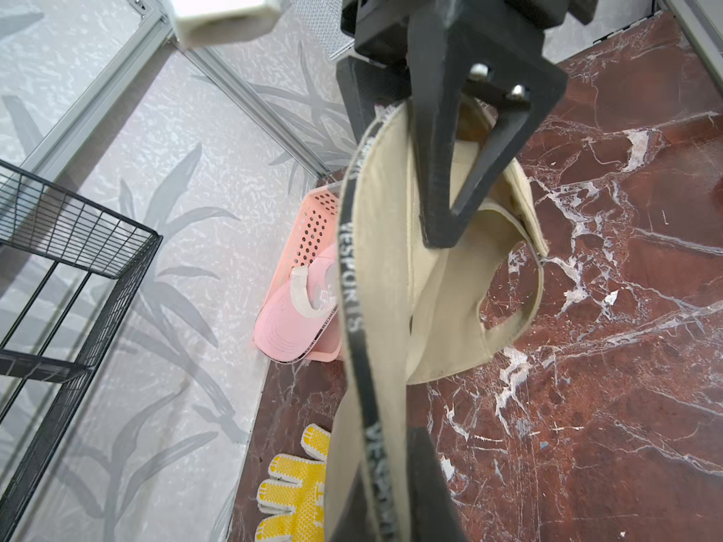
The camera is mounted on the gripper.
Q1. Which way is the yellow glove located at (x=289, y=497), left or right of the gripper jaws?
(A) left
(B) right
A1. (A) left

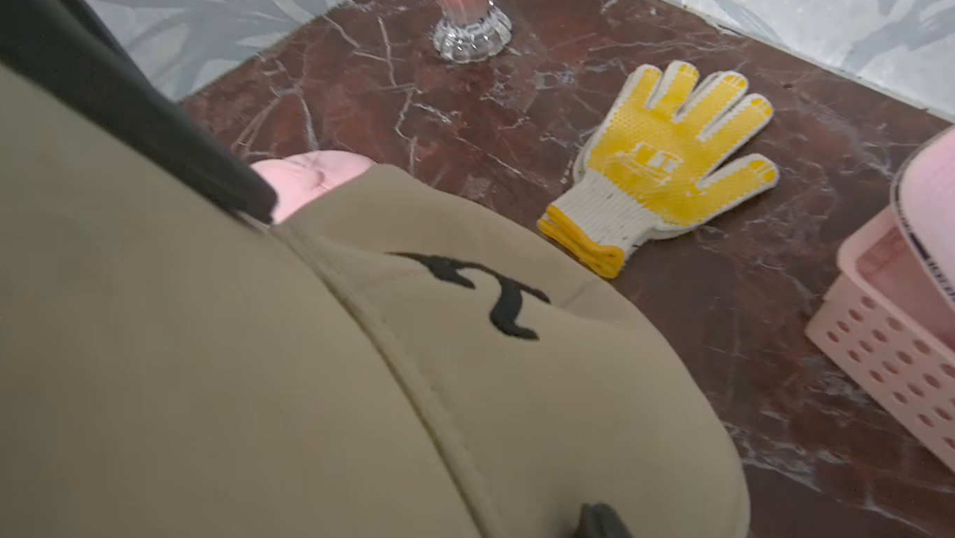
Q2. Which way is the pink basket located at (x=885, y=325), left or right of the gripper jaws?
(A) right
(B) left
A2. (A) right

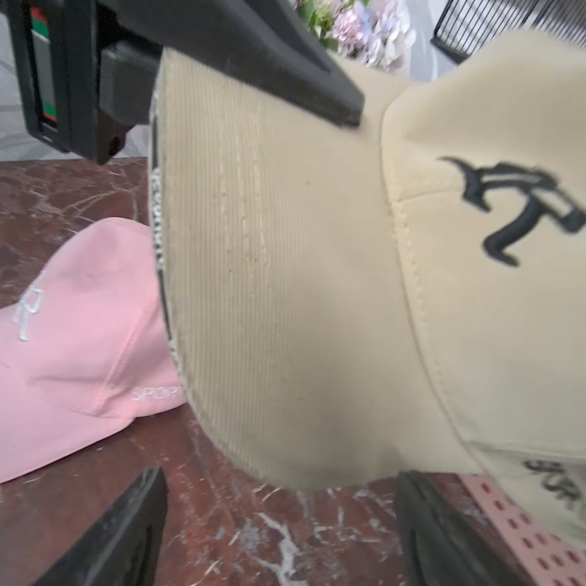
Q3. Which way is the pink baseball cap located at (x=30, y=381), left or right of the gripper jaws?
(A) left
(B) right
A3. (A) left

